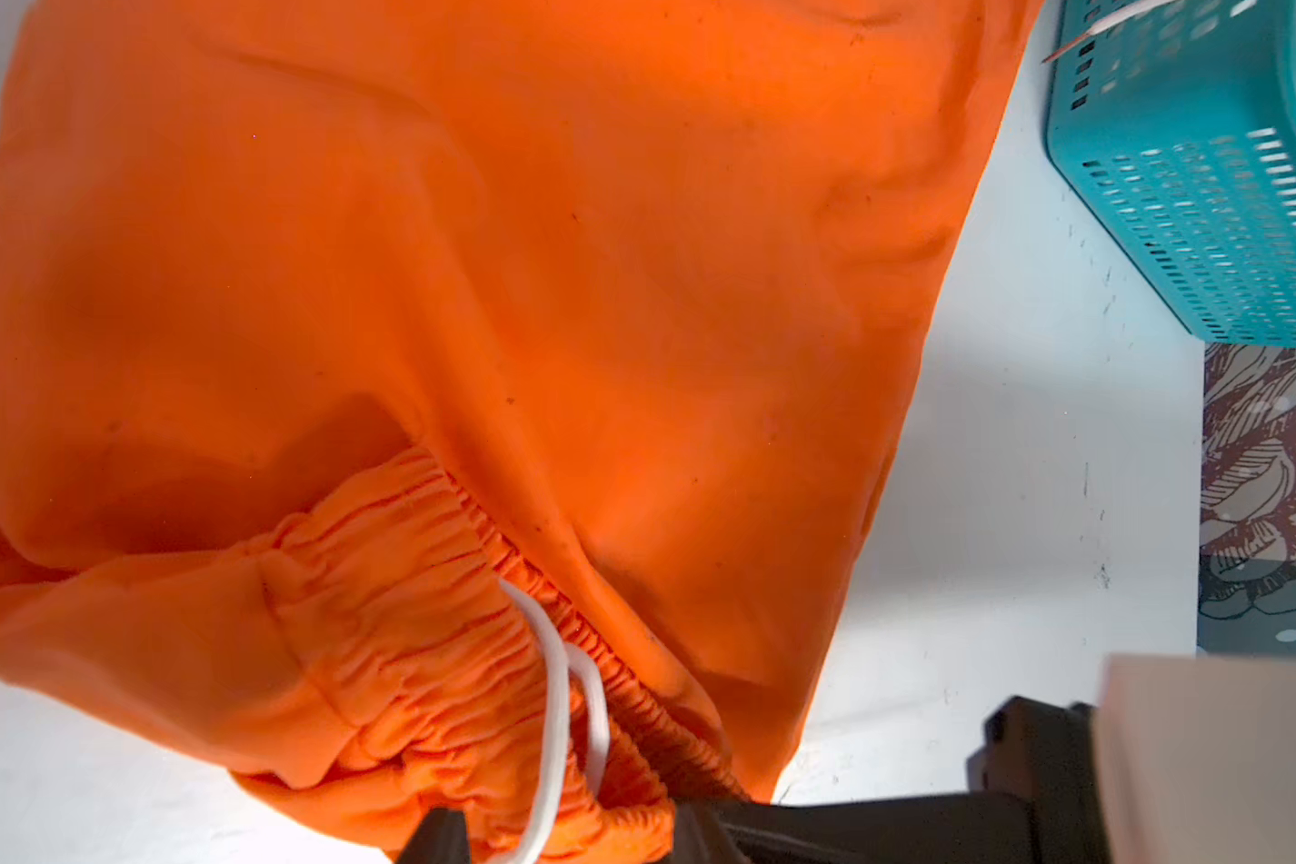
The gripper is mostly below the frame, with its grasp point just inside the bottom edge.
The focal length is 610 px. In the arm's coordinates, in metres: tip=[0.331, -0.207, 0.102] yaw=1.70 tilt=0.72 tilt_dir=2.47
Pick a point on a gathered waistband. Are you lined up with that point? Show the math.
Gathered waistband: pixel (432, 613)
Spot straight below the gripper: (475, 742)
Offset right in the image: about -0.007 m
Offset up in the image: about 0.025 m
Image right, in the arm's axes = (cos(yaw), sin(yaw)) = (cos(1.70), sin(1.70)) = (-0.129, 0.992)
Image up, in the arm's axes = (-sin(yaw), cos(yaw)) = (-0.992, -0.129)
Move = offset right * image right + offset up * image up = -0.007 * (-0.129, 0.992) + 0.025 * (-0.992, -0.129) = (-0.024, -0.010) m
Target = tip + move = (0.331, -0.207) + (-0.024, -0.010) = (0.307, -0.217) m
Length of the move = sqrt((-0.024)^2 + (-0.010)^2) = 0.026 m
Lined up (within 0.02 m)? 0.026 >= 0.02, so no
